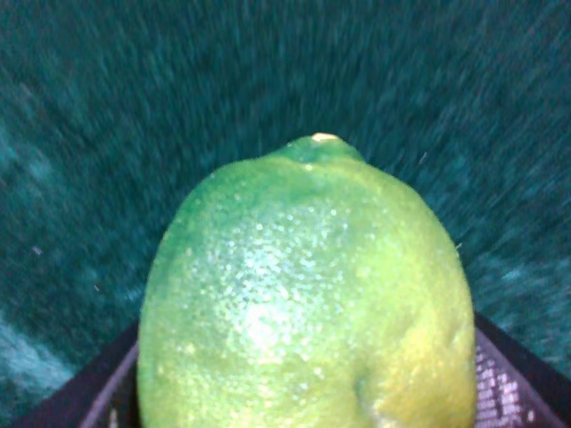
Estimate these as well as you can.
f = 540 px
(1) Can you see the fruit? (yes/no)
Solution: yes
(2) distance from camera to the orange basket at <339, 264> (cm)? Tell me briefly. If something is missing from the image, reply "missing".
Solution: missing
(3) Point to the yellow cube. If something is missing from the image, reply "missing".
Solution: missing
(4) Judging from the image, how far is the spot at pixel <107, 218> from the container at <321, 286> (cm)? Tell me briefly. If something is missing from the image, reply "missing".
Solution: missing
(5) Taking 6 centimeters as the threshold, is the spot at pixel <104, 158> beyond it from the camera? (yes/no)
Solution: yes
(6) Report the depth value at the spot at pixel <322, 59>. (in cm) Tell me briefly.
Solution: The spot at pixel <322, 59> sits about 15.7 centimeters away.
